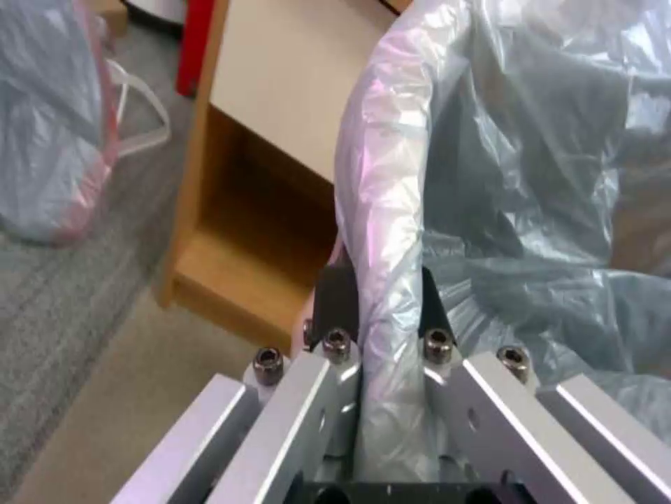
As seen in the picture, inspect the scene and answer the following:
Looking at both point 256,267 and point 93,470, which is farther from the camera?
point 256,267

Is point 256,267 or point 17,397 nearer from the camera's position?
point 17,397

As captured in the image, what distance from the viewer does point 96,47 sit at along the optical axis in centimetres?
54.9

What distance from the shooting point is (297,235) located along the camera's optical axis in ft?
2.144

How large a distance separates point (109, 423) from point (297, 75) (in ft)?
1.243

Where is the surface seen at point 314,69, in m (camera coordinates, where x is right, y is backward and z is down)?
(-0.021, -0.336, -0.136)

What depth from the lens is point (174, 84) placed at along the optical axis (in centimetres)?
84.9

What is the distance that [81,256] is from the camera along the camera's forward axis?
505 mm

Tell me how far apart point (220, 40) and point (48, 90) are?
1.050ft

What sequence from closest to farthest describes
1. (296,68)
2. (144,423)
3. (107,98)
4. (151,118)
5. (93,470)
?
(296,68) < (93,470) < (144,423) < (107,98) < (151,118)

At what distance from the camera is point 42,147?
46.4cm

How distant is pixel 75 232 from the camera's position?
475 millimetres

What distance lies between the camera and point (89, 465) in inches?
15.01

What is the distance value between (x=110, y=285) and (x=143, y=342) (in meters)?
0.088

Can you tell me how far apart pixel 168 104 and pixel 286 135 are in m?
0.564

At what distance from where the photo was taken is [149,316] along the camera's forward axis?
50.6 cm

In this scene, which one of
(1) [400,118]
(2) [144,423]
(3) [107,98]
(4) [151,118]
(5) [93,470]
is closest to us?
(1) [400,118]

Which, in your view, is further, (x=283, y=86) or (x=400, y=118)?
(x=283, y=86)

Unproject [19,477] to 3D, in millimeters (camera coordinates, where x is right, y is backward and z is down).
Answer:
(-325, -351, 173)

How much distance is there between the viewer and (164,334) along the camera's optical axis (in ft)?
1.642

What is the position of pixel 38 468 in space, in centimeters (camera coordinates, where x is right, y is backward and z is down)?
(-31.6, -36.1, 17.1)

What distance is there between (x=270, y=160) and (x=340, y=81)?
1.346ft

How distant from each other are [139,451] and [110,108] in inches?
14.67
